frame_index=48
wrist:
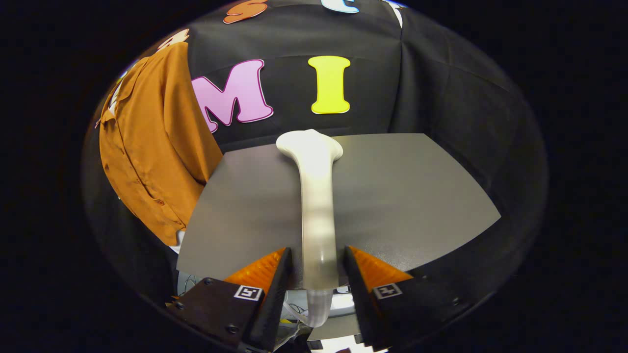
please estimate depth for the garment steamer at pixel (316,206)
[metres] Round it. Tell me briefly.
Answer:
Roughly 0.17 m from the viewpoint.
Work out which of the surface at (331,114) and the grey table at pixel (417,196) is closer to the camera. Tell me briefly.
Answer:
The grey table at pixel (417,196), it seems.
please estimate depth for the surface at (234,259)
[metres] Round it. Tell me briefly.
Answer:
Looks like 0.15 m.
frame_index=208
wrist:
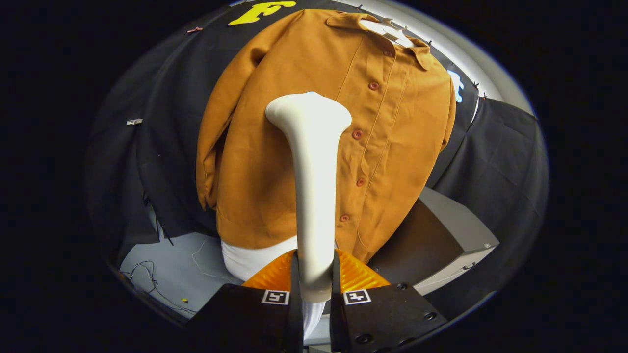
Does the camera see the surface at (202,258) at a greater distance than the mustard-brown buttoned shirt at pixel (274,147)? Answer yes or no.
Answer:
yes
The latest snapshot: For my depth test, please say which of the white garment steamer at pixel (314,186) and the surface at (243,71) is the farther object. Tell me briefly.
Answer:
The surface at (243,71), it's more distant.
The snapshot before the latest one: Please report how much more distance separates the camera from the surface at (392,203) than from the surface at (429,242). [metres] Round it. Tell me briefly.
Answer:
I'd say 0.05 m.
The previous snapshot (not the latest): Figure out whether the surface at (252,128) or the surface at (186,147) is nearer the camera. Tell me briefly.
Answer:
The closer one is the surface at (186,147).
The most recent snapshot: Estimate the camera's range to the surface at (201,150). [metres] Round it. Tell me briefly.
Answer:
The depth is 0.21 m.
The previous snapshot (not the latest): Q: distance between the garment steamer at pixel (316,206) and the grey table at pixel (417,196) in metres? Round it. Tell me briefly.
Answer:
Roughly 0.15 m in a straight line.
